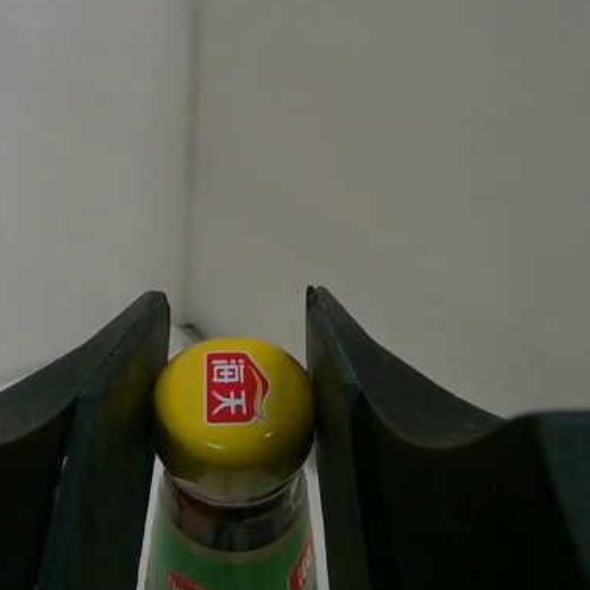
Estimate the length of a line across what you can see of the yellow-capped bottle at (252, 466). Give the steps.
Physical span ~ 2.6 cm
Edges: (165, 466), (302, 466)
Span in pixels = 302 - 165 = 137 px
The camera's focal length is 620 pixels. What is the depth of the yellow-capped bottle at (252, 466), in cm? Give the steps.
Distance from the camera = focal length * physical span / span in pixels = 620 * 2.6 / 137 = 11.8 cm
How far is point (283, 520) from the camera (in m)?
0.131
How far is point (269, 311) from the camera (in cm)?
76.6
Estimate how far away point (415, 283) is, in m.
0.572
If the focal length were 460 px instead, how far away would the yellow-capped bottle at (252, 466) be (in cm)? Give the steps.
Distance from the camera = focal length * physical span / span in pixels = 460 * 2.6 / 137 = 8.7 cm
